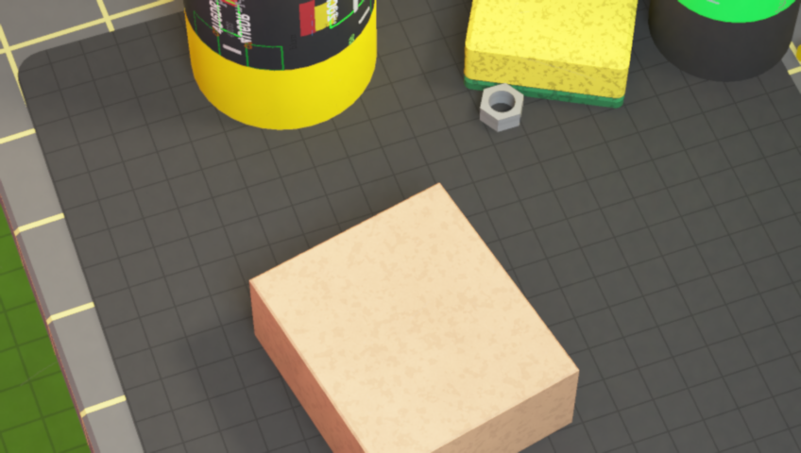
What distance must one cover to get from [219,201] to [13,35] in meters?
0.120

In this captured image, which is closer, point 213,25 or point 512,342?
point 512,342

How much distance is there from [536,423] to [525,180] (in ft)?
0.386

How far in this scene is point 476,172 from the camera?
90.7 cm

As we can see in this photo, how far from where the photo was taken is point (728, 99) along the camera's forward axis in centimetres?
92.6

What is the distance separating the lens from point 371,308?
2.709ft

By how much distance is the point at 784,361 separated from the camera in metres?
0.862

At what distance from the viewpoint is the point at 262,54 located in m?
0.876

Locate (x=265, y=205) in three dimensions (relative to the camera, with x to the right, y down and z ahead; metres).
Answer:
(-0.053, -0.008, 0.899)

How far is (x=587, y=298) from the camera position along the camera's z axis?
0.876 meters

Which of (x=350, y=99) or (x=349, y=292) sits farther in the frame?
(x=350, y=99)

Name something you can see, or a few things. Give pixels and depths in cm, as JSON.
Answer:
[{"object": "box", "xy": [413, 339], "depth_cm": 81.9}]

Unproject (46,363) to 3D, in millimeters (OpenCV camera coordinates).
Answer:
(-286, 111, 1852)

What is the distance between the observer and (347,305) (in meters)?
0.826

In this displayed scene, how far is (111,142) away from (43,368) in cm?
96.3

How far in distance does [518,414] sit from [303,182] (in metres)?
0.148

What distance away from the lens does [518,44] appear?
90.4 cm
